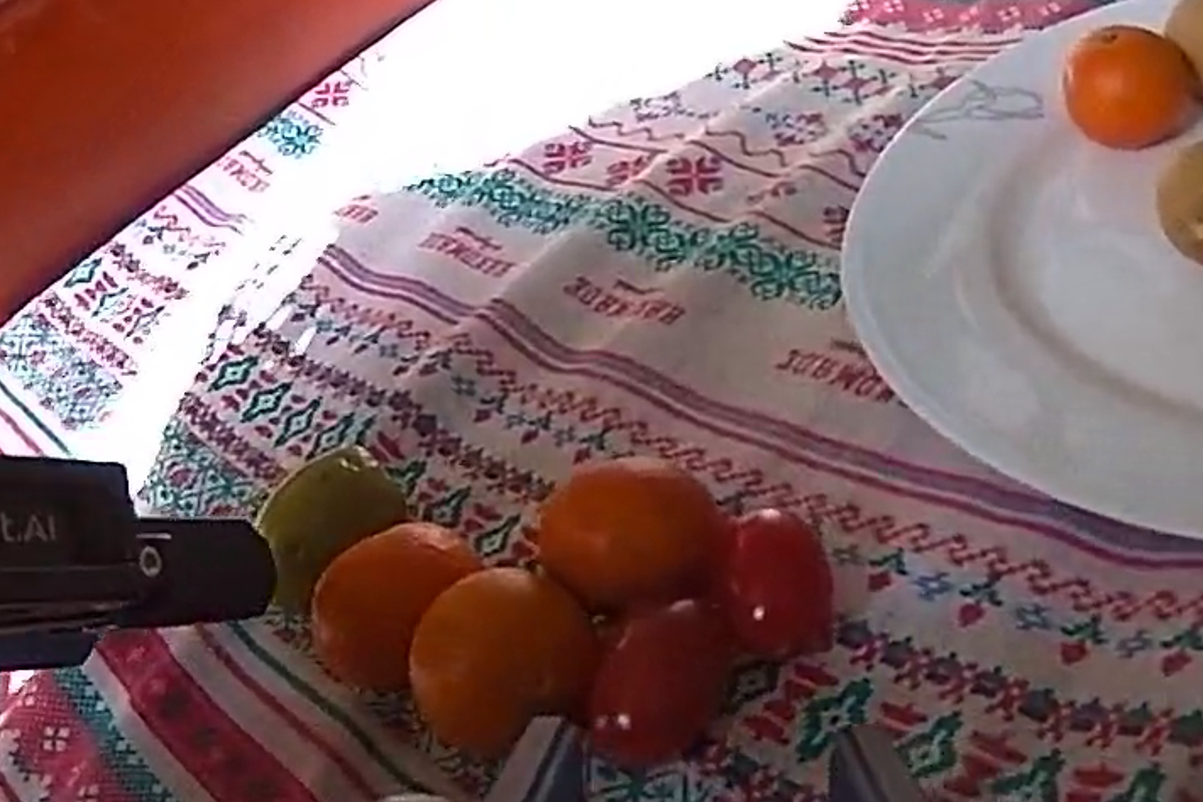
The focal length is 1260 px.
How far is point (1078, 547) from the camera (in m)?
0.199
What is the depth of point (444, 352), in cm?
29.4
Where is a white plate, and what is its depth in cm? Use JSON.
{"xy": [1021, 298], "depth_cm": 24.3}
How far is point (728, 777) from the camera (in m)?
0.190
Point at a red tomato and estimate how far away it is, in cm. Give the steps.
Position in the image: (777, 587)
Edges: (773, 509), (781, 661)
Size in the image = √((781 − 773)² + (661 − 509)²) = 152 px
Actual size ≈ 2.5 cm
Depth = focal length × actual size ÷ size in the image = 1260 × 2.5 ÷ 152 = 20.7 cm
